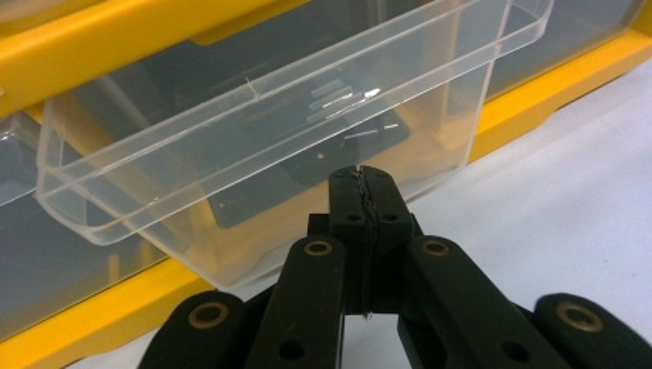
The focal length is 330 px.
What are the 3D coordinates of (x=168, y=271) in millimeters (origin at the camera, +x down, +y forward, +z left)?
(36, 140, 66)

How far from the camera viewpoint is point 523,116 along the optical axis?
0.159 meters

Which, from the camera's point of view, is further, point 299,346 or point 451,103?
point 451,103

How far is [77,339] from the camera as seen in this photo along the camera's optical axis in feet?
0.431

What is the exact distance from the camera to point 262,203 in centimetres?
13.8

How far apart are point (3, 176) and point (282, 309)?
0.076 m

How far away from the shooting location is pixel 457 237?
0.499ft

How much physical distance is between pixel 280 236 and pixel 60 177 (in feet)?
0.279

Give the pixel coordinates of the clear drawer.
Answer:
(254, 139)

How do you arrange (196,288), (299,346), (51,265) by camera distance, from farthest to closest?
(196,288) > (51,265) > (299,346)

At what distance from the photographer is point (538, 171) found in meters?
0.163

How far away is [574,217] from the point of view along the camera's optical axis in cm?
14.7

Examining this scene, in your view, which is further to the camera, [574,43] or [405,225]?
[574,43]

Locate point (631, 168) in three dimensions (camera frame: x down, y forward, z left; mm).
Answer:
(-8, 155, -143)

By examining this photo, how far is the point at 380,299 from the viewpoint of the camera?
0.272 feet

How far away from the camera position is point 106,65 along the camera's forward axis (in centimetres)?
7.5

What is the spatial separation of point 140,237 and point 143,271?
25 mm
